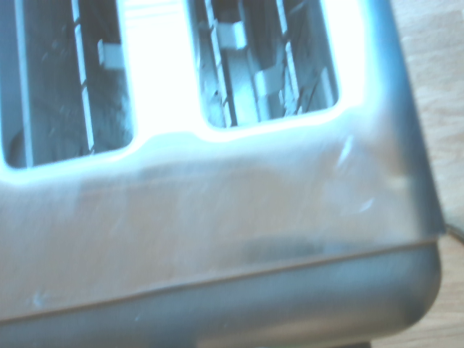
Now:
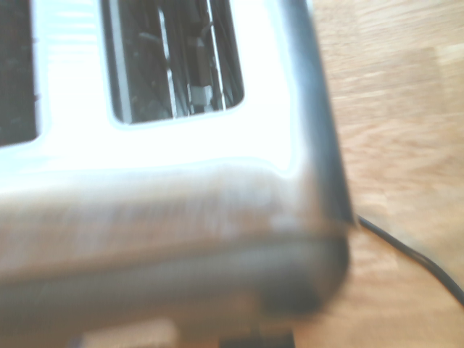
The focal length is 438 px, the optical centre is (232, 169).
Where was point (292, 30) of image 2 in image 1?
[380, 20]
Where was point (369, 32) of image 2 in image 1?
out of view
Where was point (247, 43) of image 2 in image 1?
[336, 37]
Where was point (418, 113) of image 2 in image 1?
[447, 79]
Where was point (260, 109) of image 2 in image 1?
[356, 110]
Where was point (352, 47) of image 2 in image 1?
hidden
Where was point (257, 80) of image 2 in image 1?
[351, 79]
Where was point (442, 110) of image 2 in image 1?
out of view
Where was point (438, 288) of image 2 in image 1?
out of view
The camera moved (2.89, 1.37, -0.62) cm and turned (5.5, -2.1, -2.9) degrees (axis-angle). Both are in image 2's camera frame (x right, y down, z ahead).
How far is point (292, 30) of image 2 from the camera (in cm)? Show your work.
Match in image 1: (380, 20)
Lens distortion: small
With the camera's turn undone = (380, 20) rotated by (-5.5, 2.1, 2.9) degrees = (400, 72)
Parallax in x = 400 - 292 = 108 px
Pixels from centre = 400 - 232 = 168 px
Depth = (focal length * move right - pixels from centre * move ahead) / parallax = (438 * 2.89 - 168 * (-0.62)) / 108 = (1265.82 - (-104.16)) / 108 = 1369.98 / 108 = 12.7 cm
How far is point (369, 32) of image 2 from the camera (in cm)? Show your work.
Match in image 1: out of view, so can't triangulate
Depth ≈ 30.6 cm
